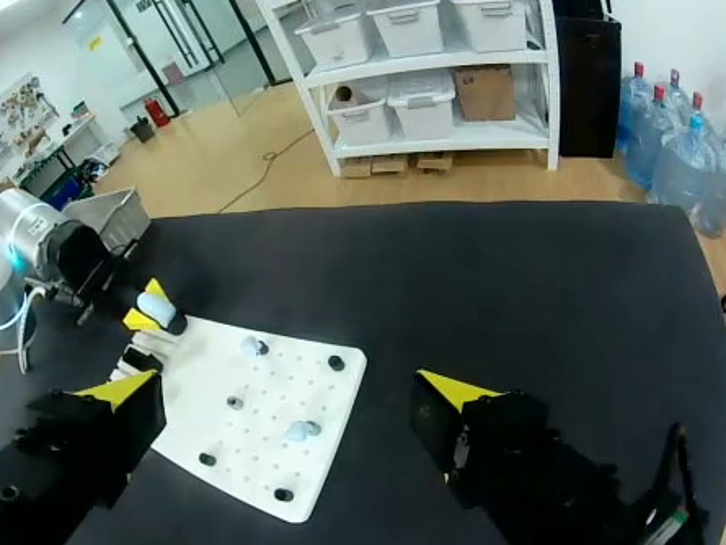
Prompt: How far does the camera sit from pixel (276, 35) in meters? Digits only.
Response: 1.22

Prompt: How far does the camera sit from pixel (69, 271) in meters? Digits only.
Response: 0.28

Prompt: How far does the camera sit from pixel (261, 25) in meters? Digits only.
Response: 2.80

